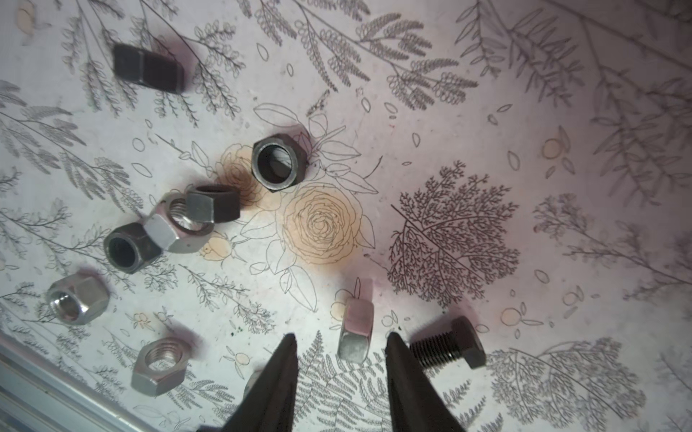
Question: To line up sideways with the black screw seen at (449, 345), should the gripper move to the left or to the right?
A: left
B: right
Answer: B

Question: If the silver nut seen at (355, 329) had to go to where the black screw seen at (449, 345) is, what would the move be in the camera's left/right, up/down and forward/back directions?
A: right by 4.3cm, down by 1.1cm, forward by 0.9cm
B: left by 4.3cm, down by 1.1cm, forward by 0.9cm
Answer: A

